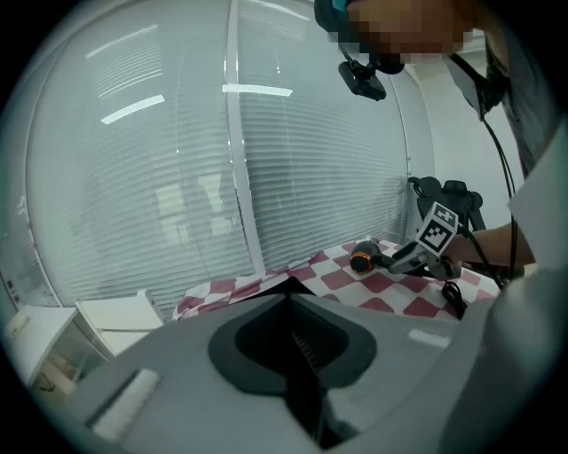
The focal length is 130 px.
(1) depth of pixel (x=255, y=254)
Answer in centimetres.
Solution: 40.4cm
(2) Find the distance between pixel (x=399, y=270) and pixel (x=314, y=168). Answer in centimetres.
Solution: 40.8cm
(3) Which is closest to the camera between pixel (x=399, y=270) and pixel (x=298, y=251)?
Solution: pixel (x=399, y=270)
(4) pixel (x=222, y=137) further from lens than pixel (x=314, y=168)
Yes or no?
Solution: no
